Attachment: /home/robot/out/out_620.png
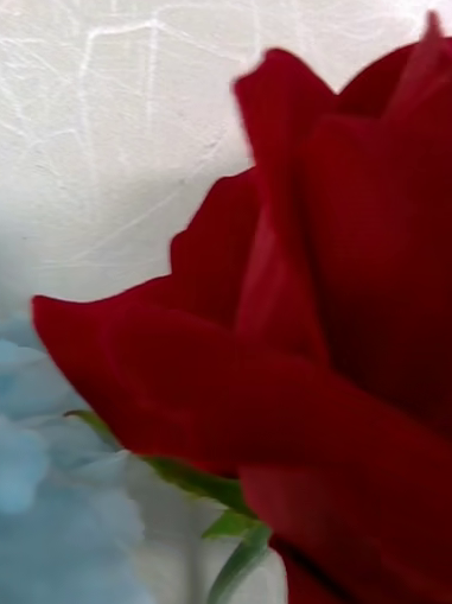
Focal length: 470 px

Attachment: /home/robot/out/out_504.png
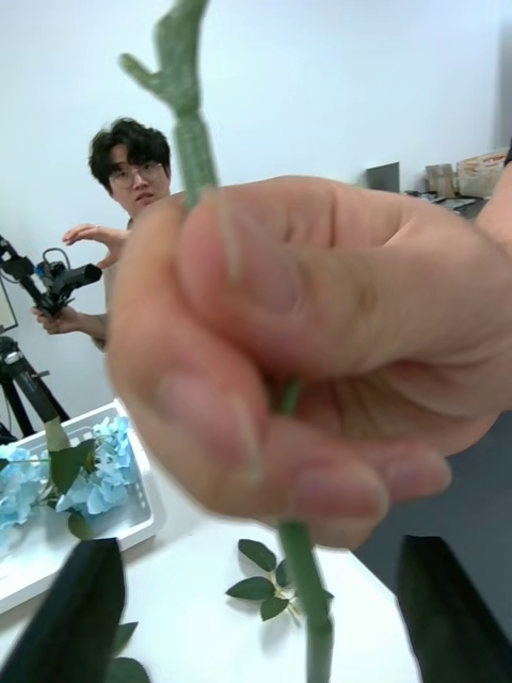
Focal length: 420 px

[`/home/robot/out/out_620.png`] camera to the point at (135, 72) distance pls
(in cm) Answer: 8.2 cm.
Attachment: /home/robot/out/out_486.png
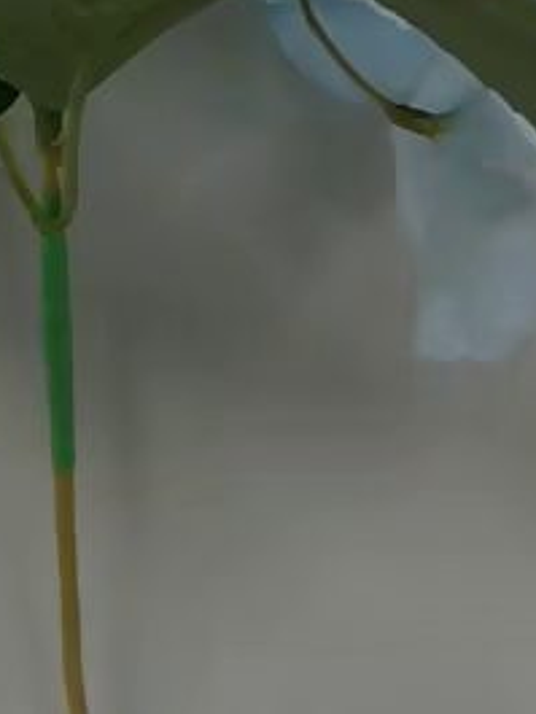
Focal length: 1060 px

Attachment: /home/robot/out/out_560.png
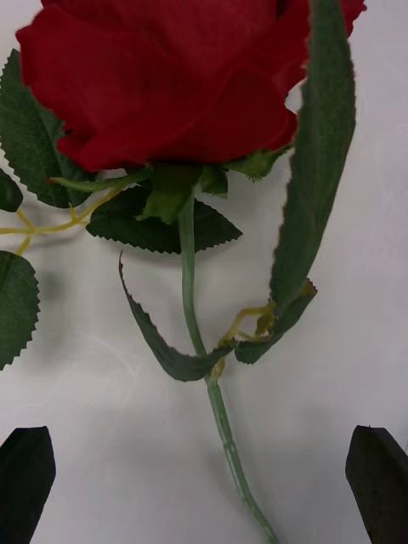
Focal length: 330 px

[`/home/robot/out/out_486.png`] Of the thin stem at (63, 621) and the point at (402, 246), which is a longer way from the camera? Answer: The thin stem at (63, 621).
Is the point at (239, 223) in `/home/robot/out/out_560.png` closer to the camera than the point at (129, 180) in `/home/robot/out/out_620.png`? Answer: No.
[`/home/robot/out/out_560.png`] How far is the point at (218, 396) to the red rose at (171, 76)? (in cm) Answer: 13.0 cm.
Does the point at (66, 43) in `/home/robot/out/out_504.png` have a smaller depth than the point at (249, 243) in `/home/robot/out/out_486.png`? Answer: No.
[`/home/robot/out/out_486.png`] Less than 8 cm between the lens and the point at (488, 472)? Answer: No.
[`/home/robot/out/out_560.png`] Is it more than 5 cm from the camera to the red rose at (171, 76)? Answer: Yes.
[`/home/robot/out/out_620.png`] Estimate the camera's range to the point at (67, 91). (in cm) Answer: 8.3 cm.
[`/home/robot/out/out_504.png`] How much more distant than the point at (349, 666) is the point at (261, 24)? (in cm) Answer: 158.9 cm.
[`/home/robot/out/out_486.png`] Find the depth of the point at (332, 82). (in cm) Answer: 18.7 cm.
